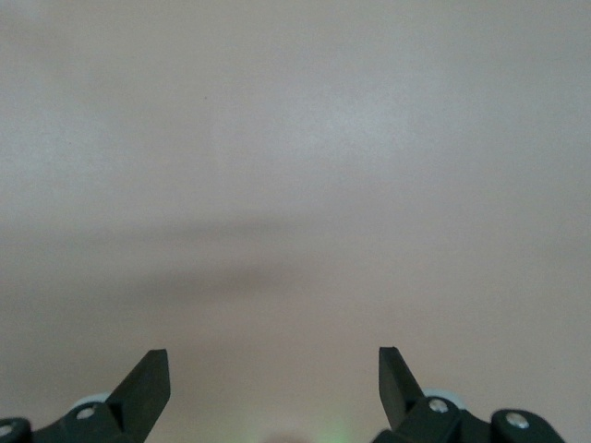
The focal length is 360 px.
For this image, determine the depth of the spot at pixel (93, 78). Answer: 59.6 centimetres
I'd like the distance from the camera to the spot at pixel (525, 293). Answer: 65.6 centimetres
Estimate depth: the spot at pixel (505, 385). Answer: 68.9 centimetres
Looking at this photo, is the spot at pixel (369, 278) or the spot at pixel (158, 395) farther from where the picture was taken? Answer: the spot at pixel (369, 278)
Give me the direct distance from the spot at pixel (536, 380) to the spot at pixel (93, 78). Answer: 97.9 centimetres
